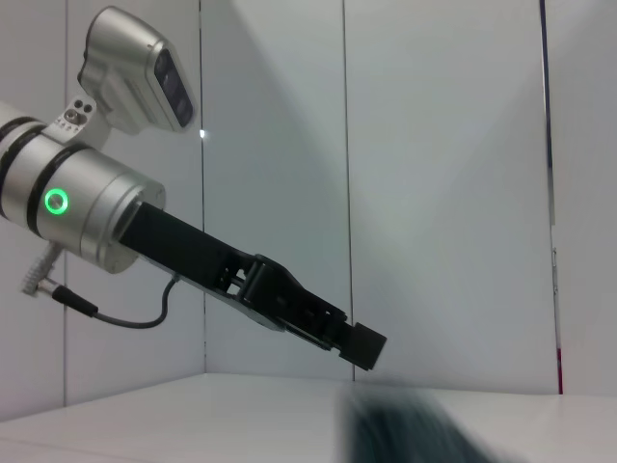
<question>Is it more than 600 millimetres from the camera to pixel column 235, row 154? (yes/no)</question>
<answer>Yes</answer>
<question>Would you say pixel column 182, row 399 or pixel column 278, row 118 is farther from the camera?</question>
<answer>Pixel column 278, row 118</answer>
<question>Tell me the distance from the viewpoint to pixel column 289, row 37. Roughly is fine.</question>
<answer>Around 1308 millimetres</answer>
<question>distance camera pixel column 59, row 262
Roughly is fine.</question>
<answer>Around 1028 millimetres</answer>
<question>What is the true 3D distance from pixel column 574, row 176 to pixel column 289, row 37? Roughly is fine.</question>
<answer>Around 671 millimetres</answer>
<question>Estimate depth: pixel column 574, row 176. Roughly is fine.</question>
<answer>Around 1036 millimetres</answer>
